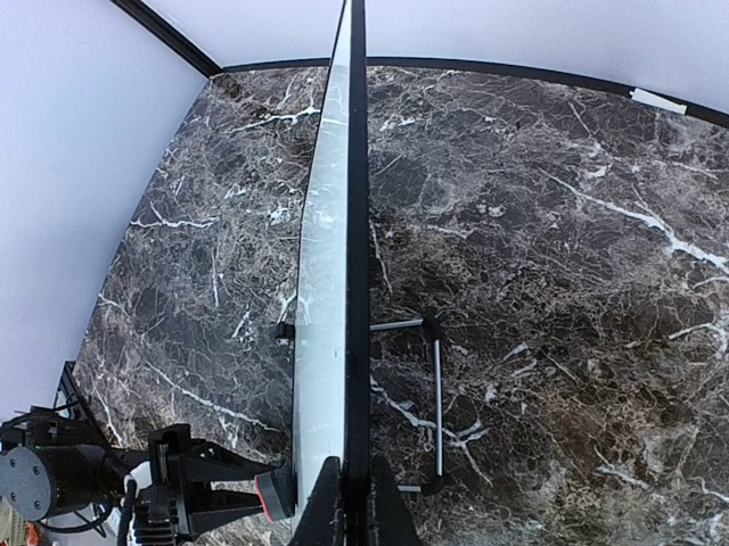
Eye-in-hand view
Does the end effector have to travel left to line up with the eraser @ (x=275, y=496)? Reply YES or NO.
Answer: YES
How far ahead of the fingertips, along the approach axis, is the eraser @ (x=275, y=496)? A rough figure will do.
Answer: About 10 centimeters.
